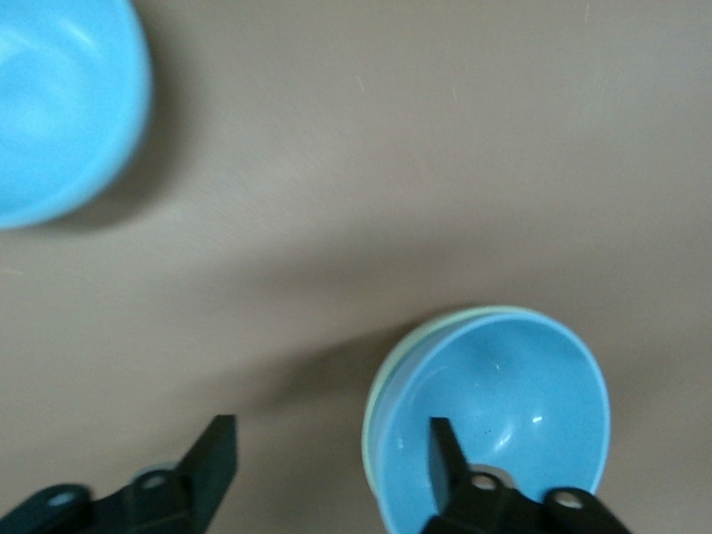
From where this photo was taken, how far away is the point at 477,117?
=> 0.26 m.
What's the z-distance of the pale green round bowl at 378,386 from the camera?
=> 0.25 m.
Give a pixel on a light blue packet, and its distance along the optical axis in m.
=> Can't see any light blue packet.
